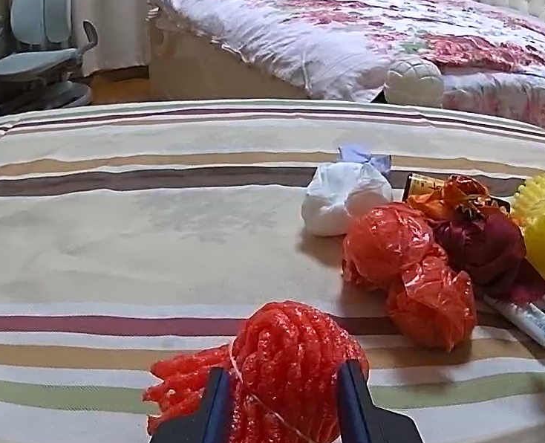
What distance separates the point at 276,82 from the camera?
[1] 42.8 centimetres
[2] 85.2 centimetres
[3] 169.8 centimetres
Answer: [2] 85.2 centimetres
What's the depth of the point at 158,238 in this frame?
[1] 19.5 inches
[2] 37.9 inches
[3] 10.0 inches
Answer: [3] 10.0 inches
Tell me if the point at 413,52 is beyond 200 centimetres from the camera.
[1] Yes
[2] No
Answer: [2] No
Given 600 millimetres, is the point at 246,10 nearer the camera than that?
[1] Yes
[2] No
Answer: [2] No
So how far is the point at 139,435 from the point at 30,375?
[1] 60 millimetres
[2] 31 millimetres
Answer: [1] 60 millimetres
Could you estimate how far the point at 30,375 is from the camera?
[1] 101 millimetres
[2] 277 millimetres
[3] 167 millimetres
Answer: [3] 167 millimetres
